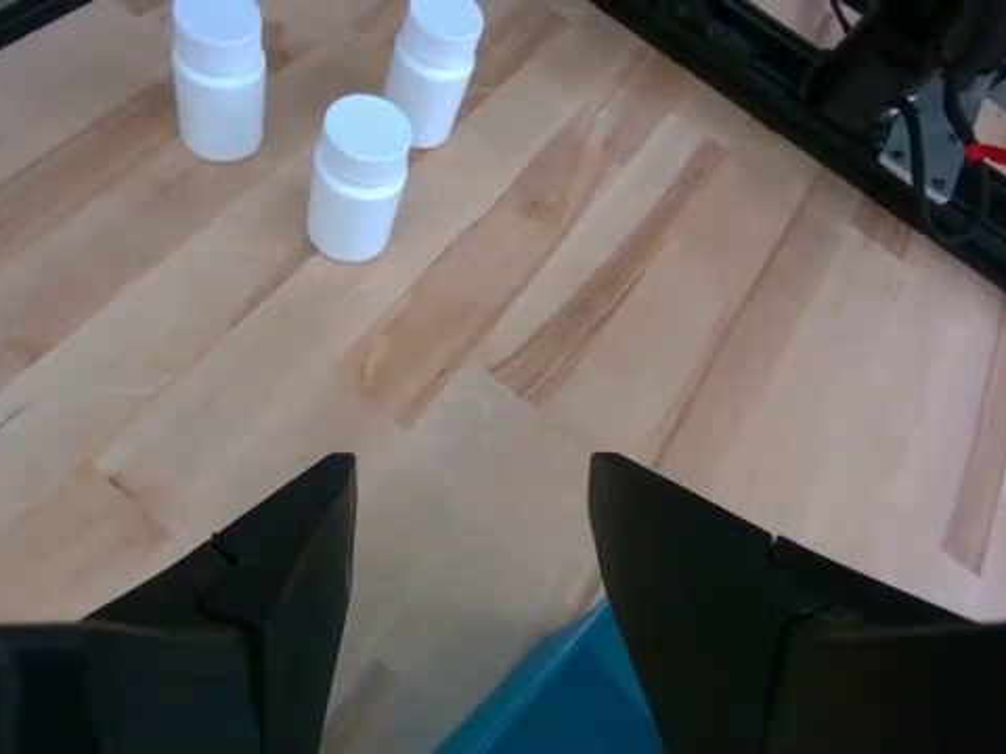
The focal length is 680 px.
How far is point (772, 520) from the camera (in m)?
0.321
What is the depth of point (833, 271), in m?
0.403
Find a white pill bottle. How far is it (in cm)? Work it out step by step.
Position in the image: (449, 45)
Endpoints: (392, 63), (468, 79)
Size in pixels = sqrt((468 - 392)**2 + (79 - 63)**2) = 78 px
Actual size ~ 3.8 cm
Depth = focal length * actual size / size in pixels = 680 * 3.8 / 78 = 33.1 cm
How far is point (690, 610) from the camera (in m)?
0.074
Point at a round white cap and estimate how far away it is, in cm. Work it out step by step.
Position in the image: (221, 40)
Endpoints: (175, 37), (260, 37)
Size in pixels = 260 - 175 = 85 px
Actual size ~ 3.5 cm
Depth = focal length * actual size / size in pixels = 680 * 3.5 / 85 = 28.0 cm
